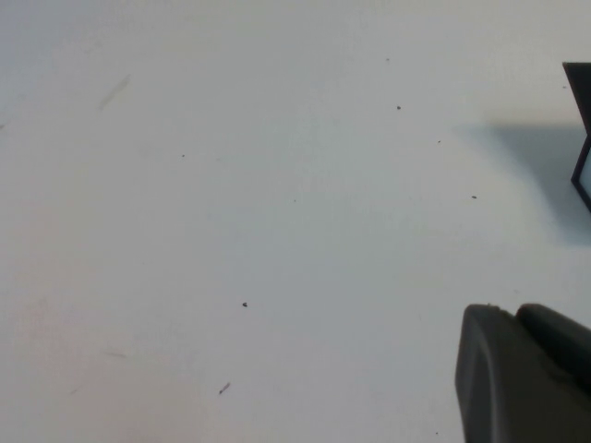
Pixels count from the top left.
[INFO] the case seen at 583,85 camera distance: 35.3 centimeters
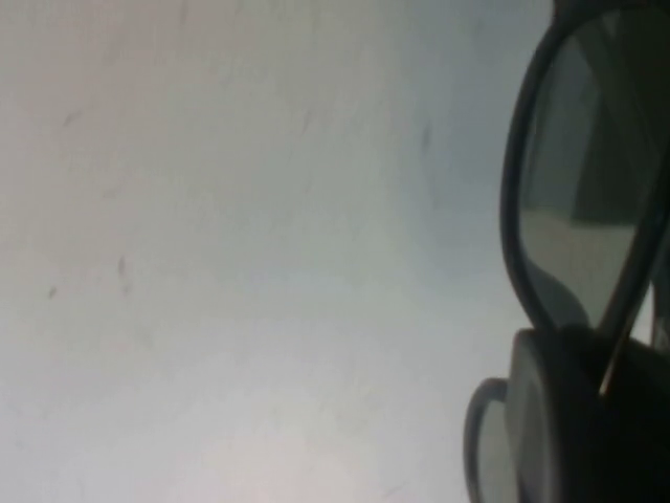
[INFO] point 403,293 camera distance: 23.3 centimeters
